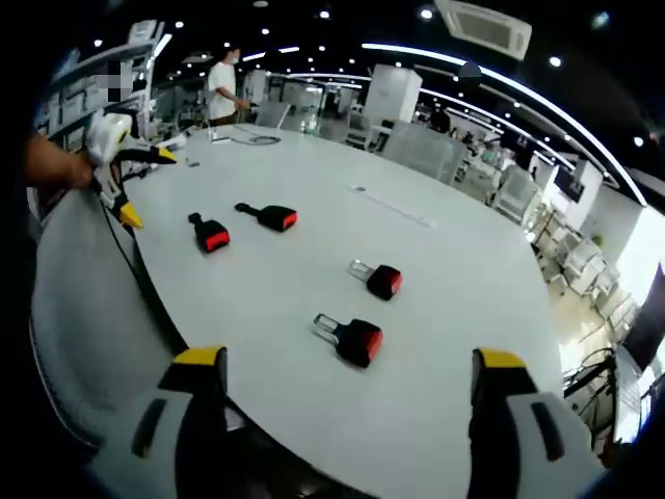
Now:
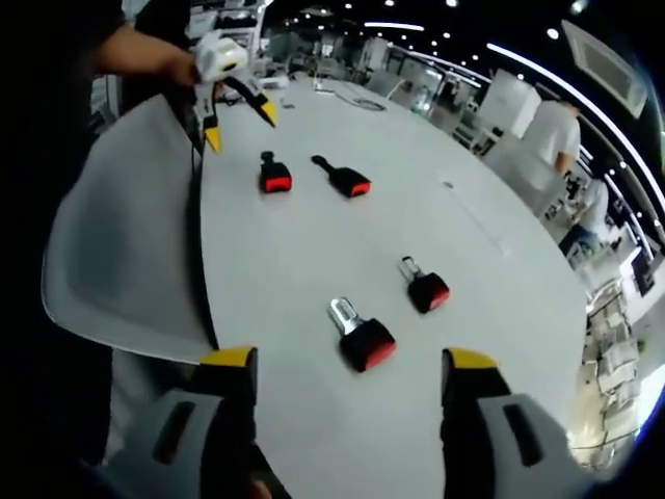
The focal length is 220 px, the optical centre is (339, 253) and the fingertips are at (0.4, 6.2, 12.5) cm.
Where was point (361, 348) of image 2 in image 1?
[355, 347]
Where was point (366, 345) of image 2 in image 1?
[358, 343]
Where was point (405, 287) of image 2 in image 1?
[363, 285]
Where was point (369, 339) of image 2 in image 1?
[358, 336]
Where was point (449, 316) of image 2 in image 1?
[410, 294]
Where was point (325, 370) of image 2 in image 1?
[331, 375]
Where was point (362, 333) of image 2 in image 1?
[351, 336]
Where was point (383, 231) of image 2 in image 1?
[323, 248]
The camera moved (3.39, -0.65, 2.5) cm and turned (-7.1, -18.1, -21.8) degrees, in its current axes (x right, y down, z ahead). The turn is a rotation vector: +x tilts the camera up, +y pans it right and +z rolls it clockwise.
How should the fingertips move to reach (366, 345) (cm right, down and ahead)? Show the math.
Same point in image 1: (358, 343)
Lens distortion: too large to triangulate
Depth by eye ≈ 21.2 cm
Right of the camera ≈ 2.7 cm
Down from the camera ≈ 9.5 cm
From the fingertips = (right, down, depth) - fingertips = (2.7, 9.5, 21.2) - (0.4, 6.2, 12.5) = (2.3, 3.3, 8.7) cm
Between the fingers? no
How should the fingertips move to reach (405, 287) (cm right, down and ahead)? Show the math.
Same point in image 1: (363, 285)
Lens distortion: too large to triangulate
Depth by eye ≈ 29.9 cm
Right of the camera ≈ 9.3 cm
Down from the camera ≈ 4.8 cm
From the fingertips = (right, down, depth) - fingertips = (9.3, 4.8, 29.9) - (0.4, 6.2, 12.5) = (8.9, -1.4, 17.4) cm
Between the fingers? no
